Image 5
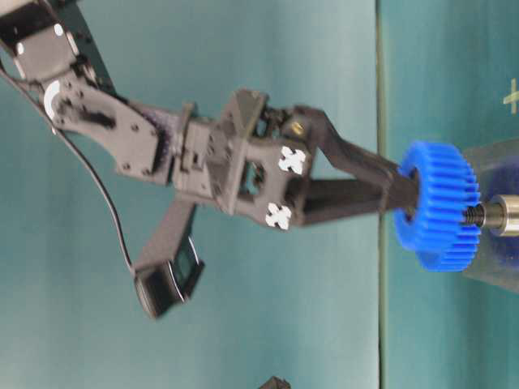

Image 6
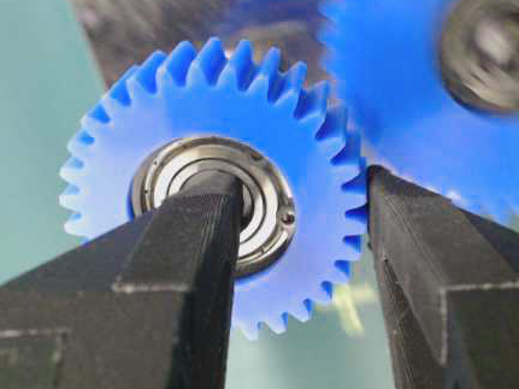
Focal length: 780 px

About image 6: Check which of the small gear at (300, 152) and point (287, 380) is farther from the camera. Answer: point (287, 380)
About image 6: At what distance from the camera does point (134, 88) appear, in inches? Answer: approx. 6.5 inches
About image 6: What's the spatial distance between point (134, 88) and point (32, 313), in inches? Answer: approx. 3.2 inches
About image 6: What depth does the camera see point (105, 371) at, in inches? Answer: approx. 3.2 inches
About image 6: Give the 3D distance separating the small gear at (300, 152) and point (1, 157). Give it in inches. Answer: approx. 5.6 inches
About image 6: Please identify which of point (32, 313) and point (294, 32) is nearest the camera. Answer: point (32, 313)
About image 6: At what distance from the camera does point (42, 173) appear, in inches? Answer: approx. 10.6 inches
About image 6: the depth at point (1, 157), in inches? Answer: approx. 10.6 inches
